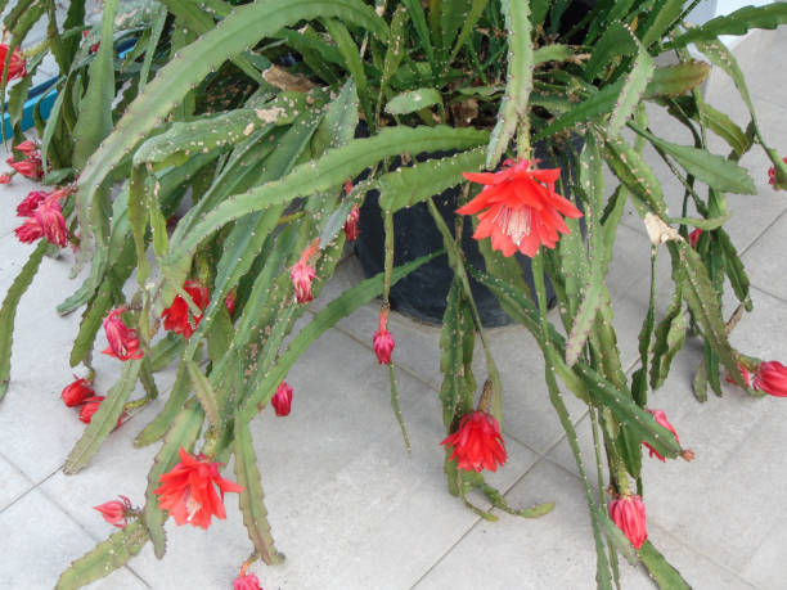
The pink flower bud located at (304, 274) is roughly 3 cm across.
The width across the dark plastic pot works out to 33 cm.
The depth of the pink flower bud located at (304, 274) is 158 cm.
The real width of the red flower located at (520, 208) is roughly 13 cm.
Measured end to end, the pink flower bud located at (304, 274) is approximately 8 cm.
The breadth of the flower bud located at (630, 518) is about 4 cm.
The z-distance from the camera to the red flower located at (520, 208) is 150 cm.
